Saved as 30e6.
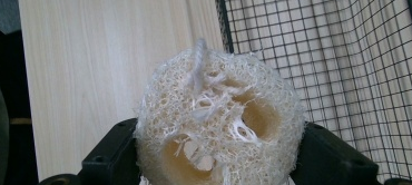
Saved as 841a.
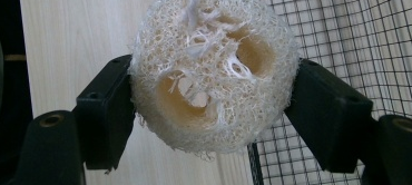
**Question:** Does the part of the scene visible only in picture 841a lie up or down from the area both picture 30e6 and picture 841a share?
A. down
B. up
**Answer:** A. down

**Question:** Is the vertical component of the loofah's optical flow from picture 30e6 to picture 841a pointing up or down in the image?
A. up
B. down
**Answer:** A. up

